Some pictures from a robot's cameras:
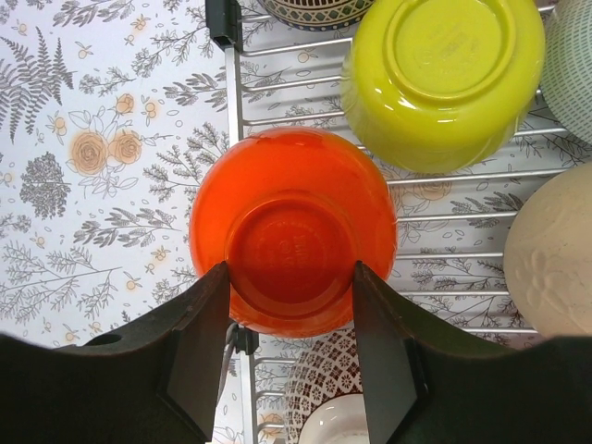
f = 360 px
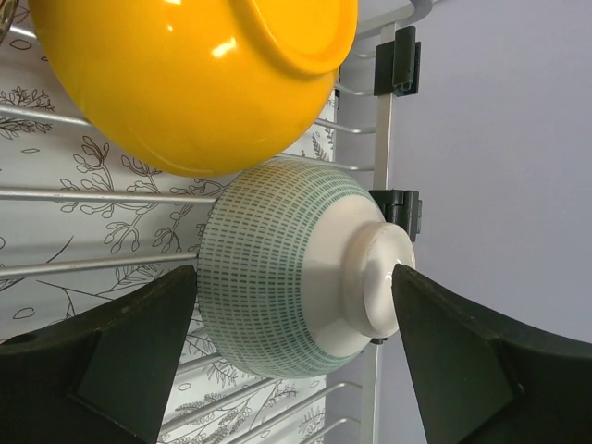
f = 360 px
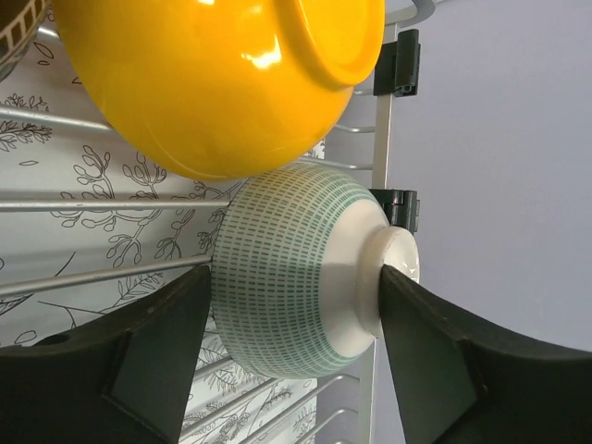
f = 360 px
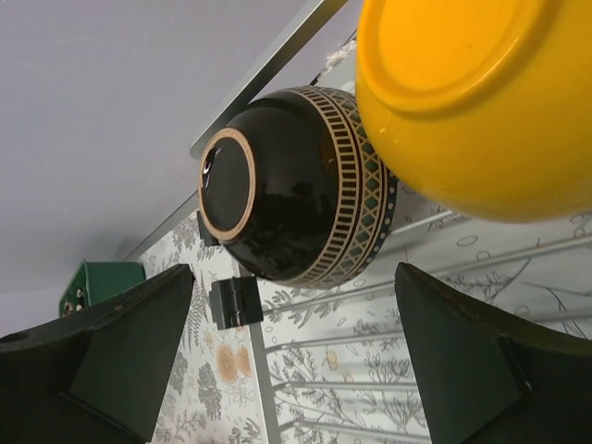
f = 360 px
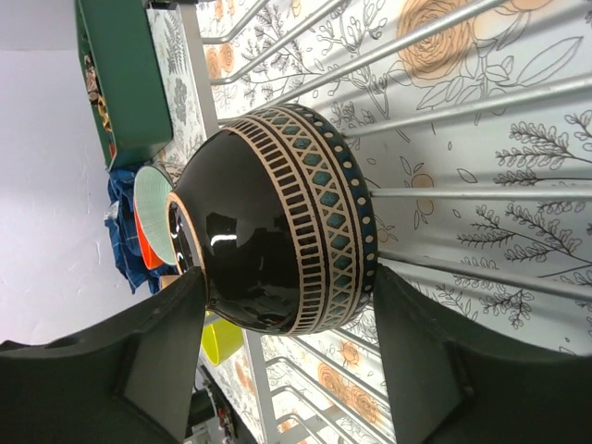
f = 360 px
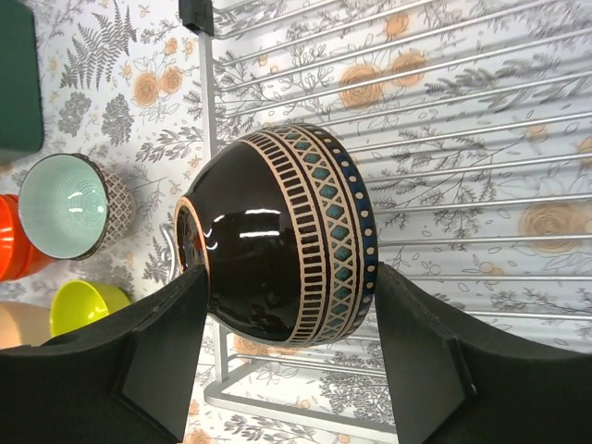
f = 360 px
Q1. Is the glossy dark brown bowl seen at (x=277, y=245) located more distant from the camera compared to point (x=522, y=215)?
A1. no

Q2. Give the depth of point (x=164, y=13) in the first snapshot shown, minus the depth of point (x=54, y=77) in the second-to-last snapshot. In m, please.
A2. -0.493 metres

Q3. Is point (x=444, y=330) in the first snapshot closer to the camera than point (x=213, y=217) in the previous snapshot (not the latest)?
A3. yes

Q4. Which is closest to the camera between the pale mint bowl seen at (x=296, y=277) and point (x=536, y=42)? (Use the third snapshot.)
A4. the pale mint bowl seen at (x=296, y=277)

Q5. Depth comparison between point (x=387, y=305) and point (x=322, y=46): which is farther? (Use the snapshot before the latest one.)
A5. point (x=322, y=46)

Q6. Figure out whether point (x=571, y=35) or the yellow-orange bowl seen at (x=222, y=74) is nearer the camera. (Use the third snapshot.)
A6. the yellow-orange bowl seen at (x=222, y=74)

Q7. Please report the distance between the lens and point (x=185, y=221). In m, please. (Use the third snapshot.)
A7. 0.189 metres

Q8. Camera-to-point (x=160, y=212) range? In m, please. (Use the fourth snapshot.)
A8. 0.507 metres

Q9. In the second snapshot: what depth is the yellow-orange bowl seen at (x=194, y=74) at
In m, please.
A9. 0.098 metres

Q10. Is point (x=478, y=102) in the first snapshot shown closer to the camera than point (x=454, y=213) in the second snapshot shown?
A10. yes

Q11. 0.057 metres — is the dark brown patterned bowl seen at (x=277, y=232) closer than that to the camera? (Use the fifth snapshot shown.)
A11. no

